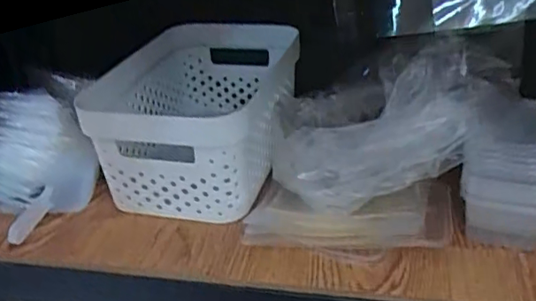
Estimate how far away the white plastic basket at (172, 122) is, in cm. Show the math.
Opposite edges: (76, 96), (292, 94)
True span ≈ 24.4 cm
Apparent span = √((292 − 76)² + (96 − 94)²) = 216 px
Focal length ≈ 560 px
Distance from the camera = focal length × true span / apparent span = 560 × 24.4 / 216 = 63.3 cm
